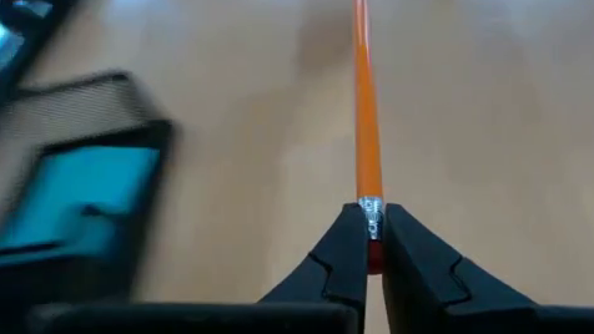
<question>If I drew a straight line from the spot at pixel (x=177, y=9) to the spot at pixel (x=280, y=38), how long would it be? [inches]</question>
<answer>4.9 in</answer>
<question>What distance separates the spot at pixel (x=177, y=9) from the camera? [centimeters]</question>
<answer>36.3 cm</answer>
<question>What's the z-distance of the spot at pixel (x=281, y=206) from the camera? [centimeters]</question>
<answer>21.2 cm</answer>
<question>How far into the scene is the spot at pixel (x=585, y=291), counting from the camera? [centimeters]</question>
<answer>14.6 cm</answer>
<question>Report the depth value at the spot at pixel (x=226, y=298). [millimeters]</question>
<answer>192 mm</answer>
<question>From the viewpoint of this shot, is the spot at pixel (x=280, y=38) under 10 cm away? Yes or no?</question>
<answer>no</answer>
